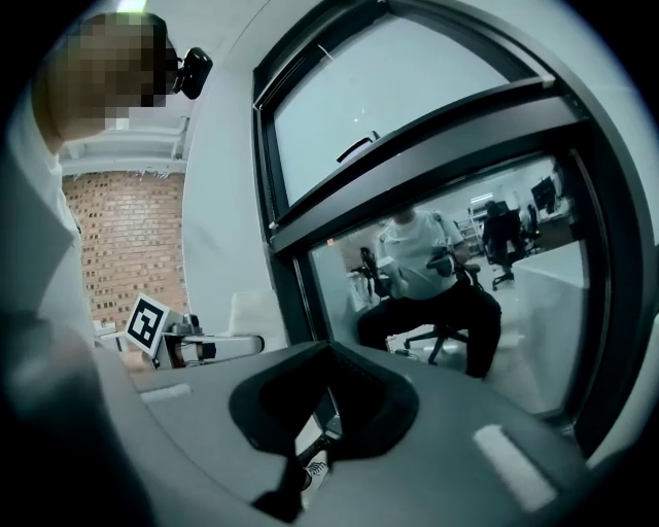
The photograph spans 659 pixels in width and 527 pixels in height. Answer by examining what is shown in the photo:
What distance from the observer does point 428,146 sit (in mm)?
213

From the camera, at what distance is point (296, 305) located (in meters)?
0.577

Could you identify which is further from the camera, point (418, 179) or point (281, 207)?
point (281, 207)

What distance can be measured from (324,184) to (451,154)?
27.3 cm

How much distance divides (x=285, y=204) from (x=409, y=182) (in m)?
0.459

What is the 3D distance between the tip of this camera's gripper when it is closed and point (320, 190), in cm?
35.8

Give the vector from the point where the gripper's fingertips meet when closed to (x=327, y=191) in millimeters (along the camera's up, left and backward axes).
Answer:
(236, 1, -263)

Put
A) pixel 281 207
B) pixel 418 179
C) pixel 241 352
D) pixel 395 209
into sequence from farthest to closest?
pixel 281 207 > pixel 395 209 > pixel 418 179 > pixel 241 352

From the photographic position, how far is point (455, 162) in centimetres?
19.9

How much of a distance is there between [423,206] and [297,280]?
1.619ft

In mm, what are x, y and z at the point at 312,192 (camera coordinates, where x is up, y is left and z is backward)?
(186, 49, -379)

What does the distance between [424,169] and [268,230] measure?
0.518m

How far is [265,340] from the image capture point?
0.185m

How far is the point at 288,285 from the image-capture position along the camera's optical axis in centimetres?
57.4

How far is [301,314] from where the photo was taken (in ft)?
1.906

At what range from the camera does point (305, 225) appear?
424 mm

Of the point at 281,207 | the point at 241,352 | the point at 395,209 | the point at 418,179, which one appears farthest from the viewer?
the point at 281,207

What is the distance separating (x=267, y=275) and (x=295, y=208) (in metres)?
0.258

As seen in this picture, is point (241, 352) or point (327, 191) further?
point (327, 191)

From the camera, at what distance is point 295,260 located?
605 millimetres

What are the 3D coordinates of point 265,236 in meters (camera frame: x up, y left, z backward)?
(0.107, 0.245, -0.546)

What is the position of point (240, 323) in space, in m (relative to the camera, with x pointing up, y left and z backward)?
(-0.076, 0.118, -0.179)

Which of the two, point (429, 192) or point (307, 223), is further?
point (307, 223)

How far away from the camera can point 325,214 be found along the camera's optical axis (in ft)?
1.222

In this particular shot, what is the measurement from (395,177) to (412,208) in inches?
4.86

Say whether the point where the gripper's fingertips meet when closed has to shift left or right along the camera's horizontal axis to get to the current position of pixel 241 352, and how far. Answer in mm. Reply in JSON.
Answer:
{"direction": "left", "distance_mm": 103}
